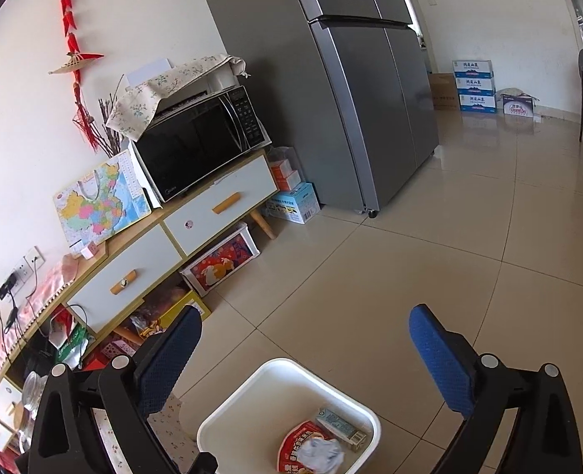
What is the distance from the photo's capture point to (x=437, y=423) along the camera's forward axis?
37.2cm

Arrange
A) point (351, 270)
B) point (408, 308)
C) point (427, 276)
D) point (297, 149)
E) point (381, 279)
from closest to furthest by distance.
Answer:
point (408, 308) → point (427, 276) → point (381, 279) → point (351, 270) → point (297, 149)

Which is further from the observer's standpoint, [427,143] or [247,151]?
[427,143]

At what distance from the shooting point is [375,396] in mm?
492

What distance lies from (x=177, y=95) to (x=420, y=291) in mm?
1030

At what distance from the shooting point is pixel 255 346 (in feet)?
2.416

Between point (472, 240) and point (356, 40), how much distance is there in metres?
0.826

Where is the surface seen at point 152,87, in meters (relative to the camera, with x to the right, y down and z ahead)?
(-0.431, -0.449, 0.598)

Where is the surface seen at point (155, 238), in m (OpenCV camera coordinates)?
(-0.472, 0.006, 0.805)

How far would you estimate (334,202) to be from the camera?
1.158 m

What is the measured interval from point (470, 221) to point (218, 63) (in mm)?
1068

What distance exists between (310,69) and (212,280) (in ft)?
2.985

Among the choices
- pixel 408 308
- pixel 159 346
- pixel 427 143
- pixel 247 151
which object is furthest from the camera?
pixel 427 143

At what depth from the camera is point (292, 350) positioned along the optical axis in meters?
0.687

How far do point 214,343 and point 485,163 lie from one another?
1.542 m

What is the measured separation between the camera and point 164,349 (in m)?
0.077

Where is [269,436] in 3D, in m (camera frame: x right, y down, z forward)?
(-0.053, 0.405, 0.404)

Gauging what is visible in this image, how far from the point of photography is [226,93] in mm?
787

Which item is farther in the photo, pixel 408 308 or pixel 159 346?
pixel 408 308

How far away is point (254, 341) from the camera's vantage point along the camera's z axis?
757 millimetres

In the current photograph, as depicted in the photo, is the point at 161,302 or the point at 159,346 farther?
the point at 161,302

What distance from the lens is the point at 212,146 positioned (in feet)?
2.716

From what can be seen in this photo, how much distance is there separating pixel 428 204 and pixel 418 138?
39.5cm
